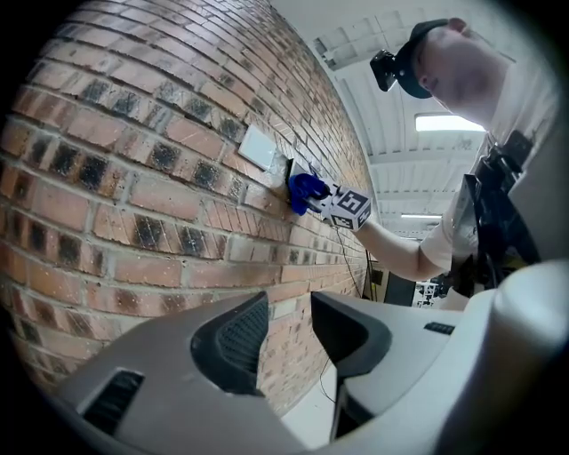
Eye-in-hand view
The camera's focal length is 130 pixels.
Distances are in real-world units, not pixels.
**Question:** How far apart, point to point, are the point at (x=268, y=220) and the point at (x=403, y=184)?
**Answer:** My estimate is 357.2 centimeters.

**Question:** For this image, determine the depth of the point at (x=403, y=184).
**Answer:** Roughly 243.4 centimeters.

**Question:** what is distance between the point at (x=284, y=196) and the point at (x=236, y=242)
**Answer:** Roughly 18.8 centimeters.

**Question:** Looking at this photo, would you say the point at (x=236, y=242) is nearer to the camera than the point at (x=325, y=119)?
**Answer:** yep

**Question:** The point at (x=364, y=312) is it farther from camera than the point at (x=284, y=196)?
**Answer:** nope

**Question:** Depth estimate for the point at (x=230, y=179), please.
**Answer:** About 25.5 centimeters.

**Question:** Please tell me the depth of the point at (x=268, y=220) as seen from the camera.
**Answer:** 33.8 centimeters or so.

